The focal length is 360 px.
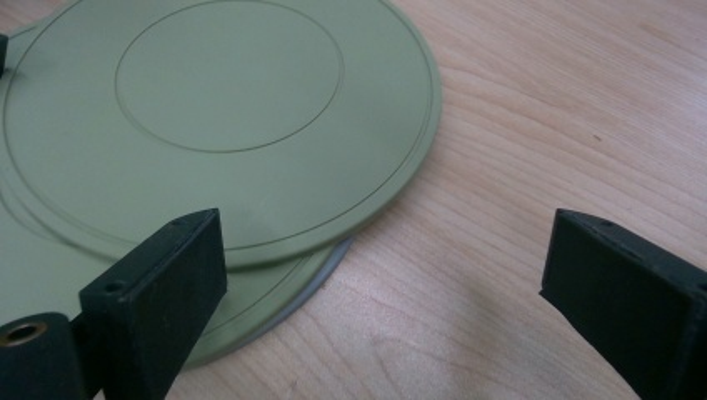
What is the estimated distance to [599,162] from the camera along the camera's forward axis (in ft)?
0.487

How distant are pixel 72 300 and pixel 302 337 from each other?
0.059 metres

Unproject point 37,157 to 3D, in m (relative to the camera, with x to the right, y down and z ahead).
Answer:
(-0.101, -0.013, 0.115)

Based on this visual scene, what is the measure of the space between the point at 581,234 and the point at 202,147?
11.2 centimetres

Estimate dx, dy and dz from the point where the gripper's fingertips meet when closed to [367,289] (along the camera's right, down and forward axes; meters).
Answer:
(-0.004, 0.022, 0.004)

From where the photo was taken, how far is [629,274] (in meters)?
0.066

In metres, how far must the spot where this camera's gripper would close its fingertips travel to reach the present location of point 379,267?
0.018

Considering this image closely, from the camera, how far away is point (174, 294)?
65mm

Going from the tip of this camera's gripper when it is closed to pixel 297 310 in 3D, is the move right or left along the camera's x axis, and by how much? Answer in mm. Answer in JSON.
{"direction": "left", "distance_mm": 26}

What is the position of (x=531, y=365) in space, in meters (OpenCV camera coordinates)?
(0.054, 0.050, 0.109)

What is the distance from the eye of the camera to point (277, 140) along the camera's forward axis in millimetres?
127

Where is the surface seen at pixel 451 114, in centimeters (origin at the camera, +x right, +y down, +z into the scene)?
(4.2, -3.7, 15.6)

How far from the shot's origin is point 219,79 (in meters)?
0.136

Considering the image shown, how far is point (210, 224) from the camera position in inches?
3.06

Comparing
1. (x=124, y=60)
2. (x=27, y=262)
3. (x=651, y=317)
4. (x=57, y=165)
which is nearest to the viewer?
(x=651, y=317)

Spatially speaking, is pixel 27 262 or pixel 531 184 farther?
pixel 531 184

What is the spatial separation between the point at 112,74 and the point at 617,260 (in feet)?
0.537

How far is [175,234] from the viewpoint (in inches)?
2.82

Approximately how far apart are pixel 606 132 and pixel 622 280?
4.60 inches

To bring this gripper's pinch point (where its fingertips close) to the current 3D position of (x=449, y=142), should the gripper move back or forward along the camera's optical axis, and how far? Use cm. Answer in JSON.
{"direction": "forward", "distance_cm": 3.6}

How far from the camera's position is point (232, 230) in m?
0.111

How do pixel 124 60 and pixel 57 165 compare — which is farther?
pixel 124 60

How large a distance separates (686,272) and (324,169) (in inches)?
3.71

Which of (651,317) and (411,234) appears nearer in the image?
(651,317)

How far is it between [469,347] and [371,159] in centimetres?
6.8

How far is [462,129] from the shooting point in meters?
0.152

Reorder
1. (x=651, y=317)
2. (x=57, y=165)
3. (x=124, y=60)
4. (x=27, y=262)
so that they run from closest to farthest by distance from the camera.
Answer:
(x=651, y=317)
(x=27, y=262)
(x=57, y=165)
(x=124, y=60)
